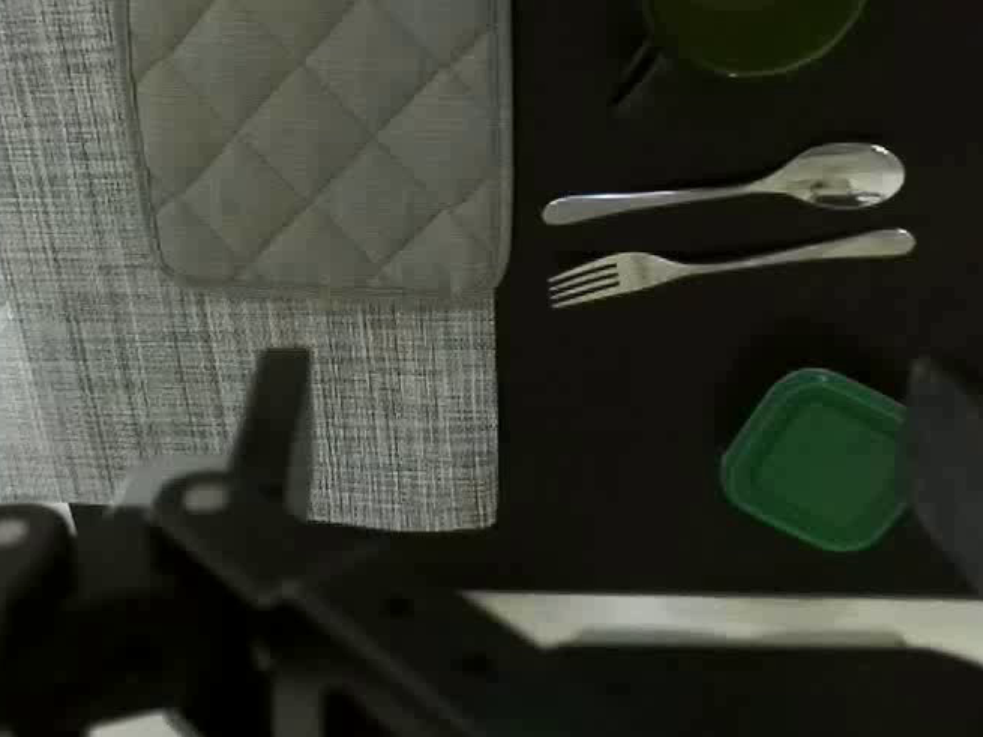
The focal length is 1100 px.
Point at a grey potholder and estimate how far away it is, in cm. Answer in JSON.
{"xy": [323, 102], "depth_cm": 57.6}
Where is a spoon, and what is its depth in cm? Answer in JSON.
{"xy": [790, 180], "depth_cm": 53.7}
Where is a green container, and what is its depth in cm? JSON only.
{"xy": [817, 463], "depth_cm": 56.4}
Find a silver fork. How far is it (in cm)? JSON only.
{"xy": [704, 267], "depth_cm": 56.8}
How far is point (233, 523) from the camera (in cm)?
11.1
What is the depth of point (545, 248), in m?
0.58
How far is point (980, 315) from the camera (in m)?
0.55
